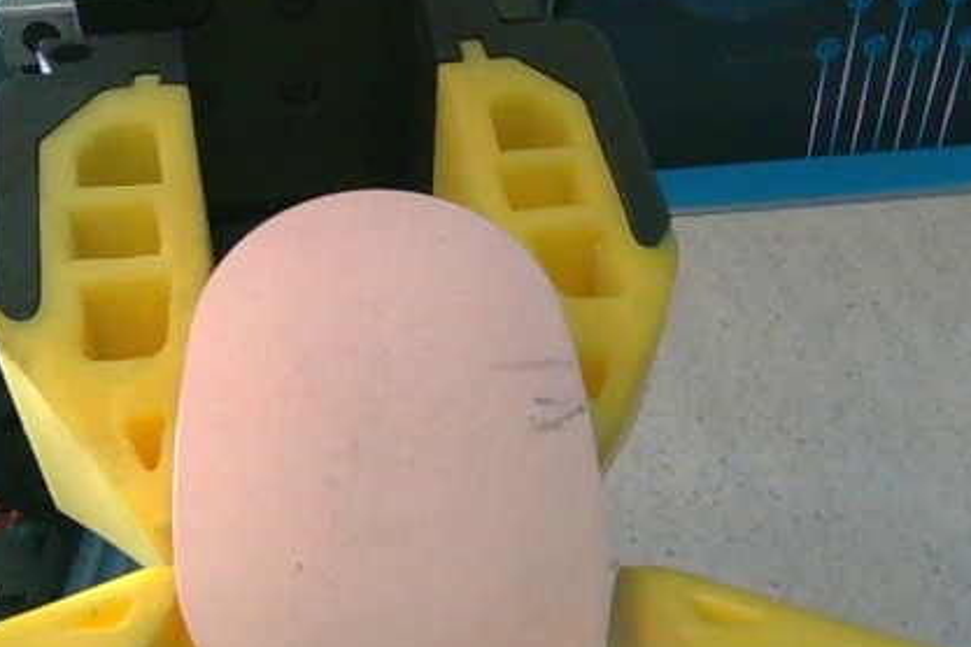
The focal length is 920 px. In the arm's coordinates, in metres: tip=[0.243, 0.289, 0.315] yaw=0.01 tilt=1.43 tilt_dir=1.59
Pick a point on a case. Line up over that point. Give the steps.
Case: at (392, 501)
Going straight down, the gripper lands at: (412, 615)
Gap right in the picture ~ -0.001 m
Gap up in the picture ~ -0.001 m
Picture right, in the arm's axes = (cos(yaw), sin(yaw)) = (cos(0.01), sin(0.01)) = (1.000, 0.010)
Picture up, in the arm's axes = (-sin(yaw), cos(yaw)) = (-0.010, 1.000)
Move = gap right * picture right + gap up * picture up = -0.001 * (1.000, 0.010) + (-0.001) * (-0.010, 1.000) = (-0.001, -0.001) m
Goal = tip + move = (0.243, 0.289) + (-0.001, -0.001) = (0.242, 0.288) m
Length of the move = sqrt((-0.001)**2 + (-0.001)**2) = 0.001 m
Already lined up (within 0.02 m)? 0.001 < 0.02, so yes
